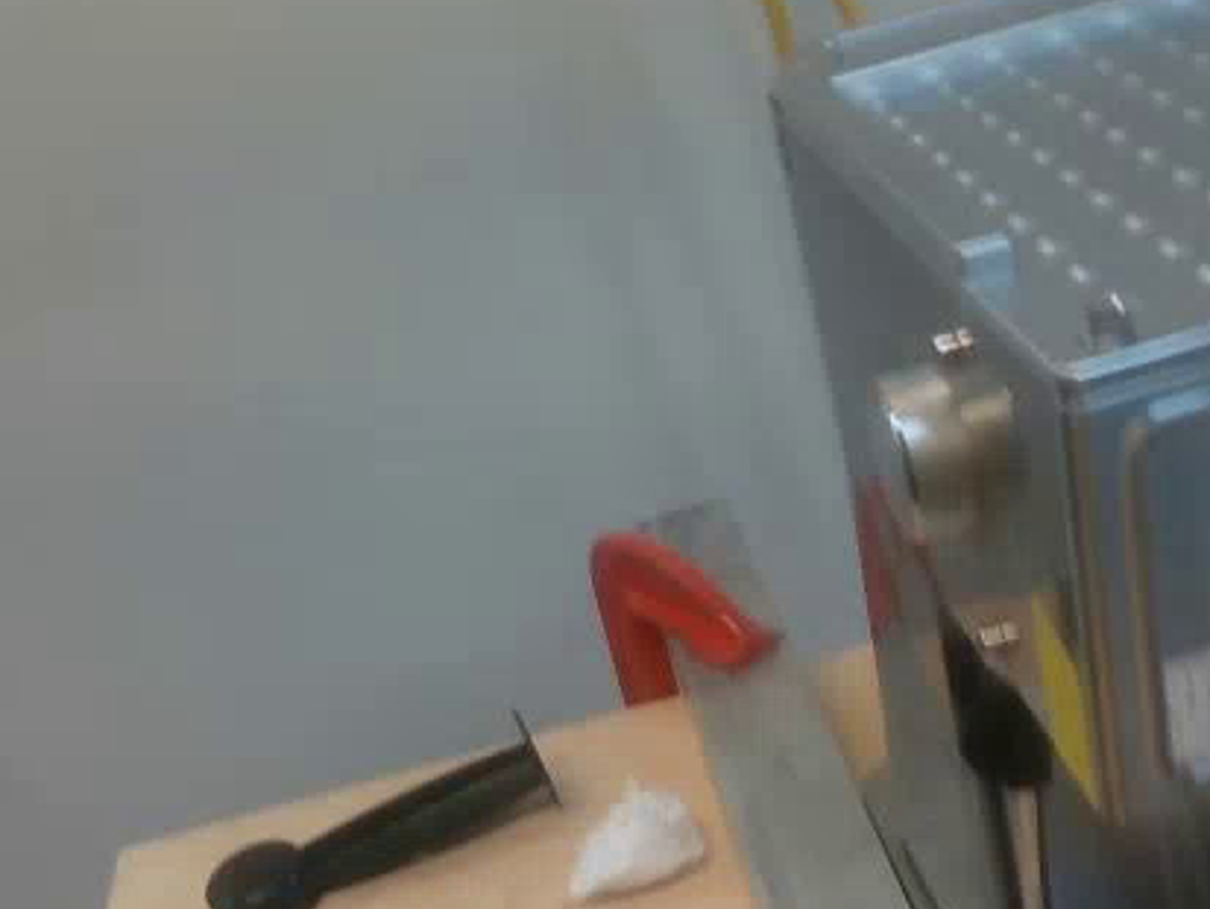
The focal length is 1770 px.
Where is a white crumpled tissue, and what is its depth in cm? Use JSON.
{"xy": [634, 840], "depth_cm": 73.1}
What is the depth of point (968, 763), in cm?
47.5
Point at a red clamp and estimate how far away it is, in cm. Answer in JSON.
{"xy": [660, 611], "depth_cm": 79.1}
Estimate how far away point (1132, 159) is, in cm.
39.0
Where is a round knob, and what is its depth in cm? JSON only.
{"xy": [950, 444], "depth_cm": 38.8}
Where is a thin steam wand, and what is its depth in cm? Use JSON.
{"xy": [1032, 840], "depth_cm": 48.9}
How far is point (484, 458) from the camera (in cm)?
102.4
